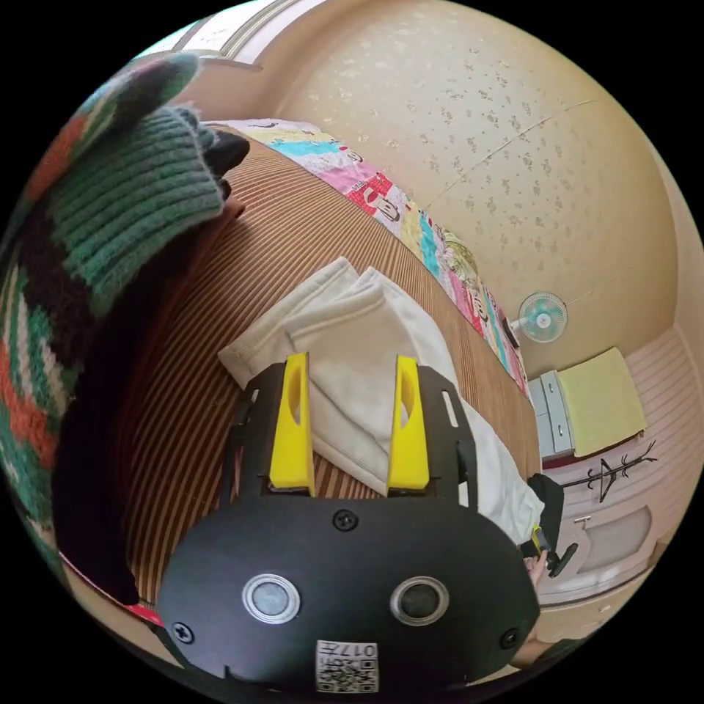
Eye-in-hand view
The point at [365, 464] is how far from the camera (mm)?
Approximately 223 mm

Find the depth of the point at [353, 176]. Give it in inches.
Approximately 25.1 in

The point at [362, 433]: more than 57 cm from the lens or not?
No

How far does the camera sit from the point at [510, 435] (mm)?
Approximately 627 mm

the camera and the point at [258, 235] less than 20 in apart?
Yes

